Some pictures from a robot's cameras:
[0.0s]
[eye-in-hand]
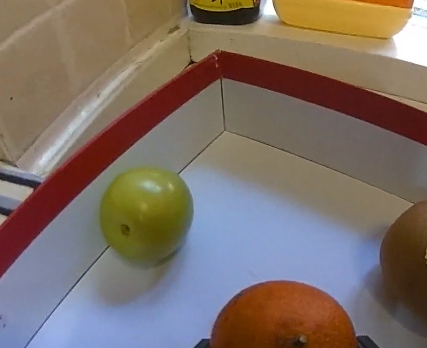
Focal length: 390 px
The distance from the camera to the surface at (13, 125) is 22.6 cm.
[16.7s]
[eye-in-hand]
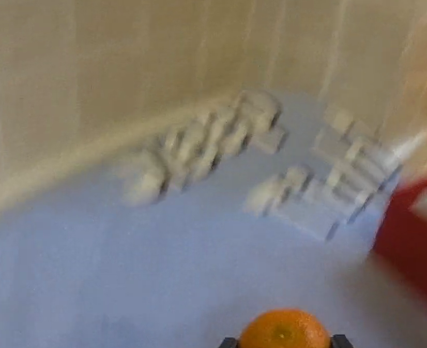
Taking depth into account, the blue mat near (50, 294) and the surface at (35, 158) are 13.2 cm apart.
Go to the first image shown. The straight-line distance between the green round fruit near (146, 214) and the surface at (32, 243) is 5.8 cm.
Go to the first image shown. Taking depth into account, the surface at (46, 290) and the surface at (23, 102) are 12.3 cm apart.
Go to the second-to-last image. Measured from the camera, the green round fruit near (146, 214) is 18.3 cm away.
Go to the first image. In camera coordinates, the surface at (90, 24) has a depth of 27.1 cm.
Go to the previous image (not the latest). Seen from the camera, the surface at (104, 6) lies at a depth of 27.9 cm.
